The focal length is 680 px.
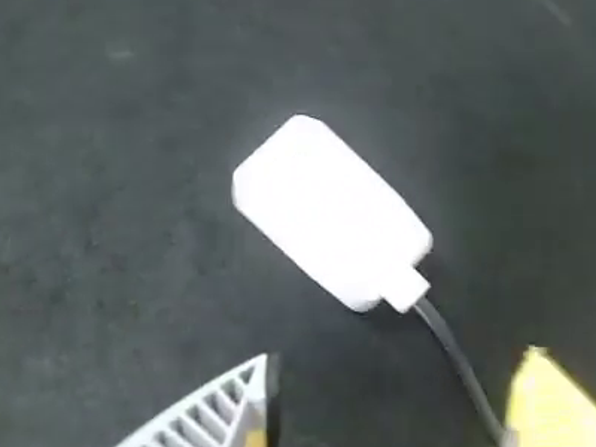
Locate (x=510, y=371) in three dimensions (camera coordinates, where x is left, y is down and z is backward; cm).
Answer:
(-6.2, 4.3, -19.5)

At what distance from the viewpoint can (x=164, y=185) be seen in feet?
0.663

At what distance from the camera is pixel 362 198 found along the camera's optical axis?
187 millimetres

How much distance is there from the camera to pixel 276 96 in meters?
0.215

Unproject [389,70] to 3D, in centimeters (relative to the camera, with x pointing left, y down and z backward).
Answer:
(-3.0, -4.9, -22.2)

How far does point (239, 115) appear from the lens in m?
0.212

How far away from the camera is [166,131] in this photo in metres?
0.208

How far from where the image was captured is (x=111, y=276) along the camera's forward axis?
0.192m

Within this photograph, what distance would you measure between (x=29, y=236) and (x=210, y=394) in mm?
101

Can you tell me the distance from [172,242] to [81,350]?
3.9cm

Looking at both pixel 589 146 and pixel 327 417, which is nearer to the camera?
pixel 327 417

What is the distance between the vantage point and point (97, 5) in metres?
0.219

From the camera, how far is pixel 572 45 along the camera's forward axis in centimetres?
23.2

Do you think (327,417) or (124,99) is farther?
(124,99)

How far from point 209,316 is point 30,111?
82 mm

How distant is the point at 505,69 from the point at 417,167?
0.156 ft

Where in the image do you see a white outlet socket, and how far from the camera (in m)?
(333,234), 0.184 m
